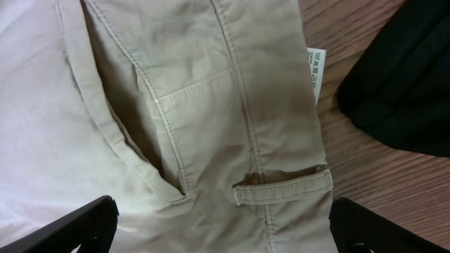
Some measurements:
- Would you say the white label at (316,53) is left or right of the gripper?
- right
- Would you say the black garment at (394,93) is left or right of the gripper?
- right
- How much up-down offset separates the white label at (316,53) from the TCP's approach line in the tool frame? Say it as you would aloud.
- up by two inches
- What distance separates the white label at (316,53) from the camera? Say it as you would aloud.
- six inches
